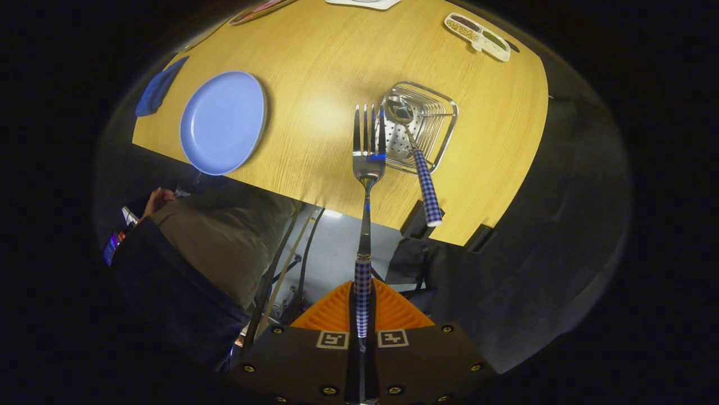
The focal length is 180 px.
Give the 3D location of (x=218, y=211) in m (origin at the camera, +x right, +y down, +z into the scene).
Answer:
(-0.333, 0.005, 0.324)

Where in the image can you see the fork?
(368, 163)

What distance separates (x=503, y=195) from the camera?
1.046 feet

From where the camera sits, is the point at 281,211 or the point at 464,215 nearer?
the point at 464,215

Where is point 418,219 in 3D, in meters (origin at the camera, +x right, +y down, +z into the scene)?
(0.101, 0.021, 0.334)

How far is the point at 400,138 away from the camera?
0.846 feet

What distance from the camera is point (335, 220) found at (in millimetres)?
1208

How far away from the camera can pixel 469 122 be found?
0.786ft

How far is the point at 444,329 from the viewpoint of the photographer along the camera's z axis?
6.2 cm

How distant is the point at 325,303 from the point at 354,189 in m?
0.23

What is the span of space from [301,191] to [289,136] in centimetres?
10.9

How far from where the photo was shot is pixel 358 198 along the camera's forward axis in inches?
12.32

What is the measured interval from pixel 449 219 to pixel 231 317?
47.8cm

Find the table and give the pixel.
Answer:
(314, 73)

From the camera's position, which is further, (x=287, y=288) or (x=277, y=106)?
(x=287, y=288)

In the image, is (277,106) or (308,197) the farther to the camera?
(308,197)

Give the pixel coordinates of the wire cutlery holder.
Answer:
(421, 126)

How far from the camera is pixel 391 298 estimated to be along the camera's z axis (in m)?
0.11

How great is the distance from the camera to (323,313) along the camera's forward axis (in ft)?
0.29

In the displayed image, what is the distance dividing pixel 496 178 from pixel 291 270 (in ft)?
5.33
